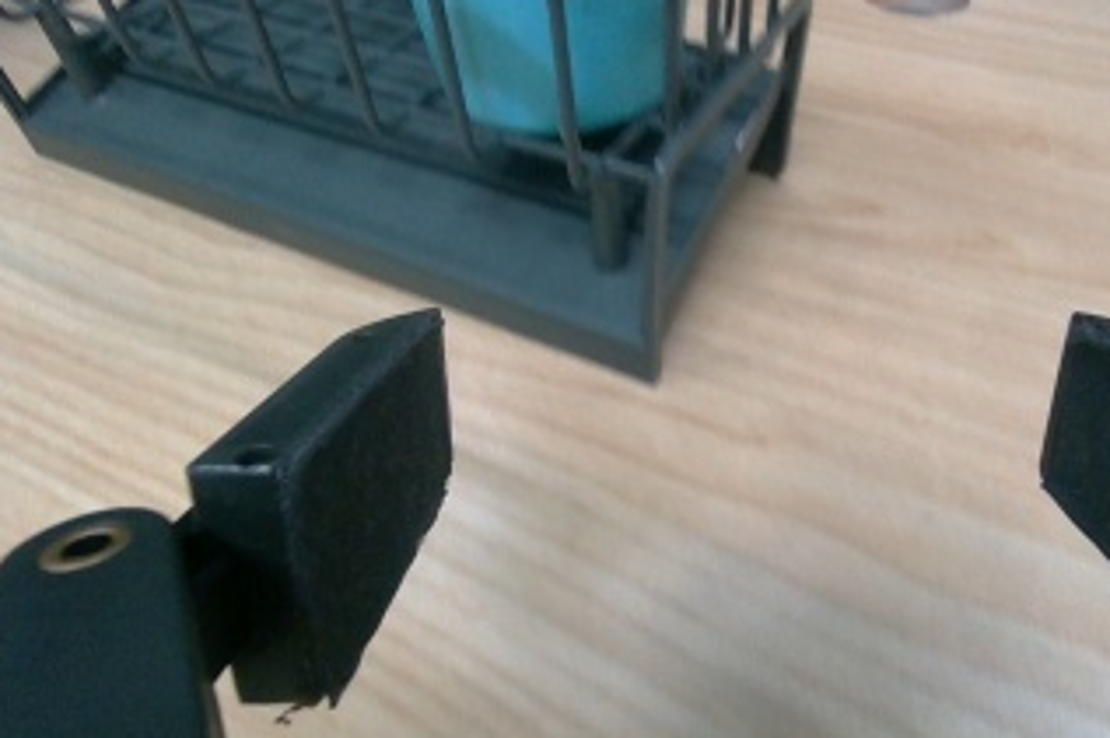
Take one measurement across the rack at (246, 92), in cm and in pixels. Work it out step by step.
Physical size ≈ 23.9 cm
Edges: (33, 139), (789, 139)
Apparent size = 789 − 33 = 756 px
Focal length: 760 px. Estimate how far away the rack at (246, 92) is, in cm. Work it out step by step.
Depth = focal length × physical size / apparent size = 760 × 23.9 / 756 = 24.0 cm
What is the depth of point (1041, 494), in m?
0.161
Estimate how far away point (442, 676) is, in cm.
13.6
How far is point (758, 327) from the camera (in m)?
0.195
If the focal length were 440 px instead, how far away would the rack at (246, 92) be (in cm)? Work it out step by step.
Depth = focal length × physical size / apparent size = 440 × 23.9 / 756 = 13.9 cm
